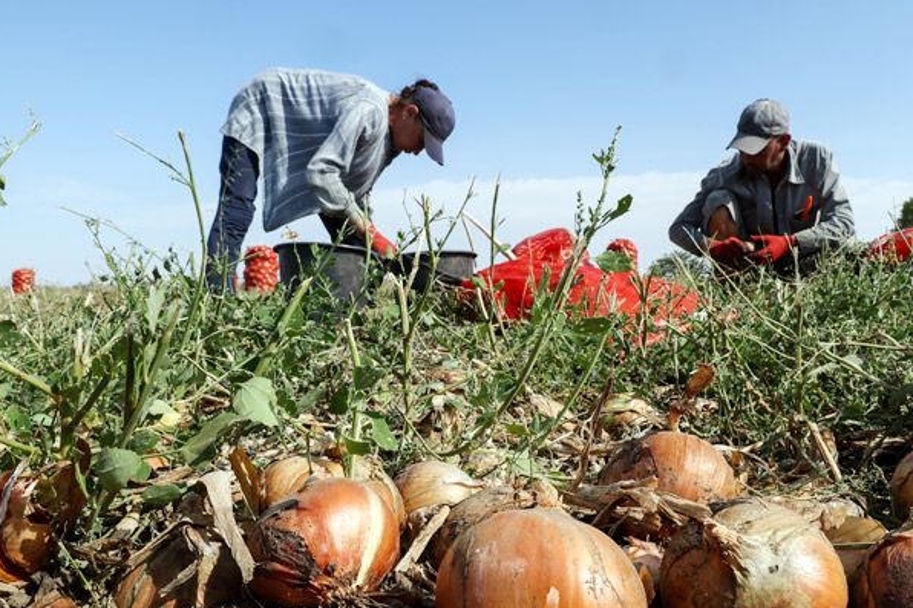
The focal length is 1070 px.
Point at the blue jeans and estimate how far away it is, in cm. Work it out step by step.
Location: (232, 213)
Edges: (219, 293), (242, 144)
Span in pixels = sqrt((242 - 219)^2 + (293 - 144)^2) = 151 px
Actual span: about 65.0 cm
Distance = focal length * actual span / span in pixels = 1070 * 65.0 / 151 = 460.6 cm
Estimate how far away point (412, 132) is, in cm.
484.7
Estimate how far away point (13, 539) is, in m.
1.523
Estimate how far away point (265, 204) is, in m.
4.725
